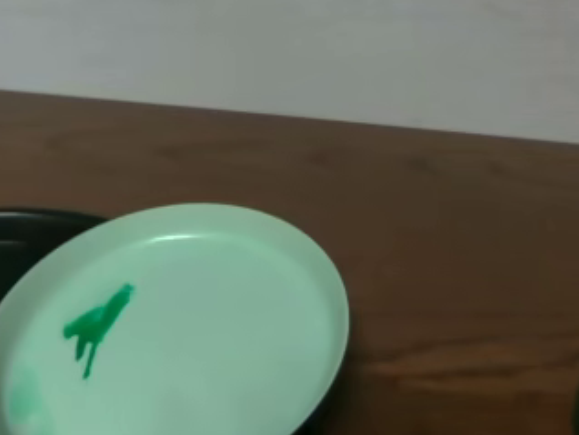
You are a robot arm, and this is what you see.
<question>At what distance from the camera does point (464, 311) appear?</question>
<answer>0.371m</answer>
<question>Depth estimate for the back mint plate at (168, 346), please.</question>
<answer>0.307m</answer>
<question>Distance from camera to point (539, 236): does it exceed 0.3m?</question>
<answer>yep</answer>
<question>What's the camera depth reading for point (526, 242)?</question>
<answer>0.440m</answer>
